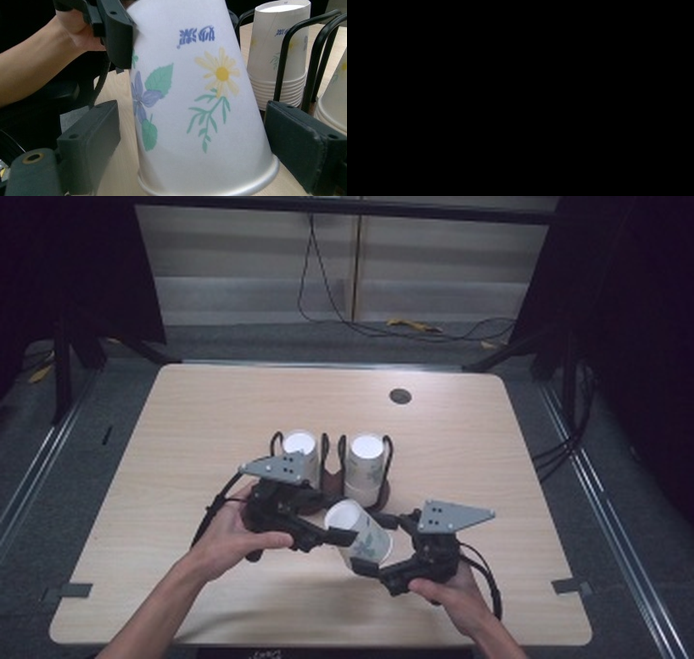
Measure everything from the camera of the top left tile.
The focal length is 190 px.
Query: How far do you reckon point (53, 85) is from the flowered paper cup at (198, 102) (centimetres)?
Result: 41.6
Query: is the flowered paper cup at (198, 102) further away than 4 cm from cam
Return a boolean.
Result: True
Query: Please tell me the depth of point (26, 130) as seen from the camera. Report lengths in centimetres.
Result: 35.8
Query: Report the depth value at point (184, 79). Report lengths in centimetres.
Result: 7.0
